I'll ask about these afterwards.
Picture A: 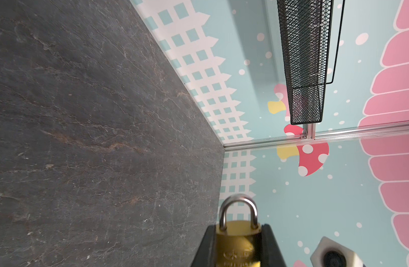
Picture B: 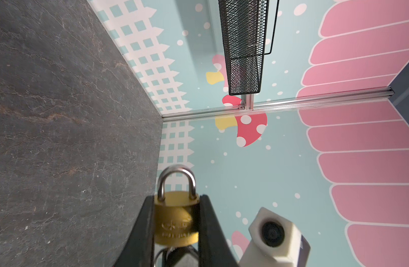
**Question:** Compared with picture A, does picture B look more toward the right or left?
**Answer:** right

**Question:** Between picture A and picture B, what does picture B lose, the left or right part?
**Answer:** left

